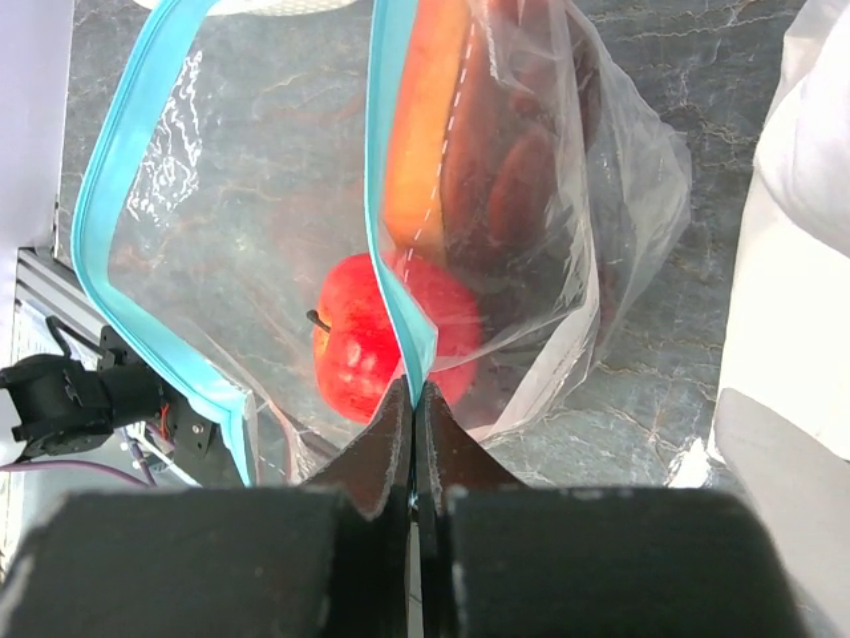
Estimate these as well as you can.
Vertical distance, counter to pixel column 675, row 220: 0.0 cm
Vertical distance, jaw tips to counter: 21.6 cm
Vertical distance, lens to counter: 34.1 cm
